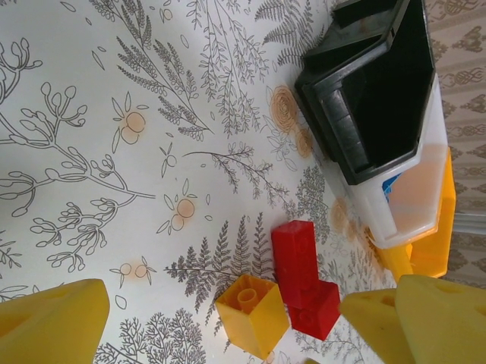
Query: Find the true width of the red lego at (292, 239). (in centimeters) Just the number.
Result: 3.4
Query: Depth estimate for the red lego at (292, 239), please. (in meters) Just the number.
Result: 0.225
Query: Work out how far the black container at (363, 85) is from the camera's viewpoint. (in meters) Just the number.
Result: 0.376
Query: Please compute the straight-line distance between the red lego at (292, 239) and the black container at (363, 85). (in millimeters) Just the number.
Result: 253
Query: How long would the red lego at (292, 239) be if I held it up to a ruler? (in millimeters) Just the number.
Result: 69
